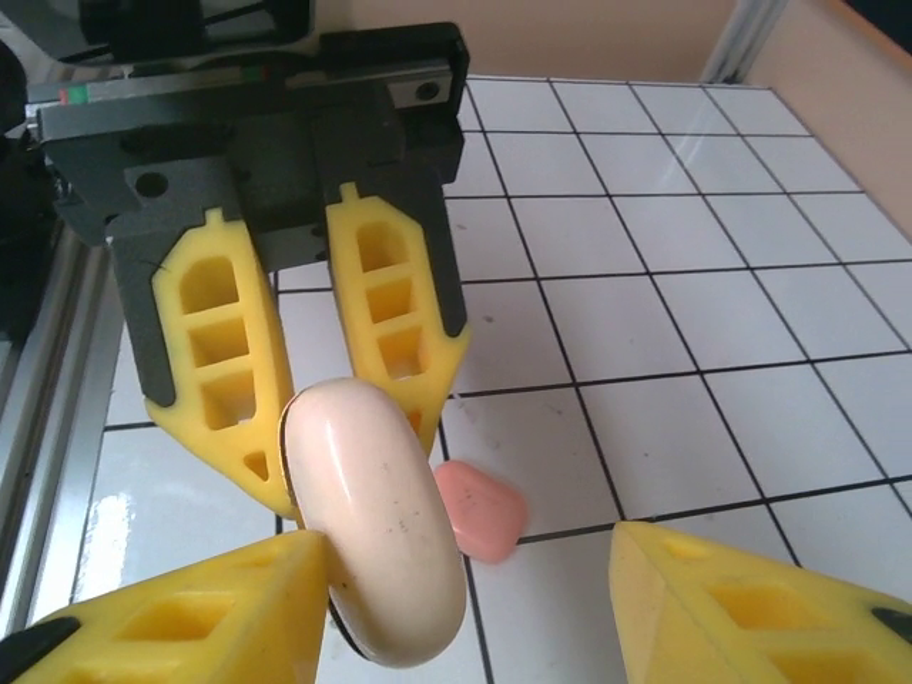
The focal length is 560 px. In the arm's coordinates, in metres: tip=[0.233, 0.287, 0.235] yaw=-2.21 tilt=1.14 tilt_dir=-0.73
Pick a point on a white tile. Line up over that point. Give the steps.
White tile: at (616, 328)
Spot straight below the gripper: (468, 555)
Offset right in the picture ~ 0.159 m
Offset up in the picture ~ 0.248 m
Picture right, in the arm's axes = (cos(yaw), sin(yaw)) = (cos(-2.21), sin(-2.21)) = (-0.597, -0.803)
Picture up, in the arm's axes = (-sin(yaw), cos(yaw)) = (0.803, -0.597)
Move = offset right * picture right + offset up * picture up = 0.159 * (-0.597, -0.803) + 0.248 * (0.803, -0.597) = (0.104, -0.276) m
Target = tip + move = (0.233, 0.287) + (0.104, -0.276) = (0.337, 0.011) m
Distance to move = sqrt(0.104**2 + (-0.276)**2) = 0.295 m
Lined up before moving (within 0.02 m)? 0.295 >= 0.02, so no
